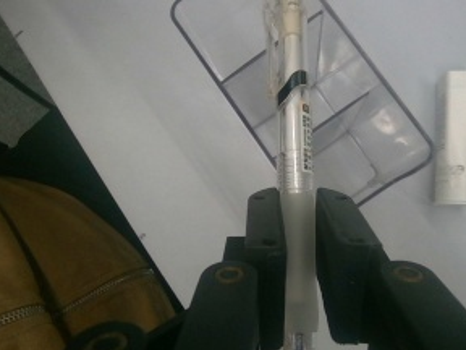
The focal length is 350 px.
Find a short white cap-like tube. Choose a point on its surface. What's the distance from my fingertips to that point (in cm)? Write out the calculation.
Where the fingertips would meet: at (286, 214), depth ≈ 11.2 cm
Short white cap-like tube: at (455, 138), depth ≈ 22.4 cm
Ahead = object depth - fingertip depth = 22.4 - 11.2 = 11.2 cm
Right of the fingertips ≈ 11.7 cm
Down from the fingertips ≈ -4.2 cm
Straight-line distance = sqrt(ahead^2 + right^2 + down^2) = sqrt(11.2^2 + 11.7^2 + (-4.2)^2) = 16.7 cm
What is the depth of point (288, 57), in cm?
10.3
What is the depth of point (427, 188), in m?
0.245
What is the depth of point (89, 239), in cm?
32.5
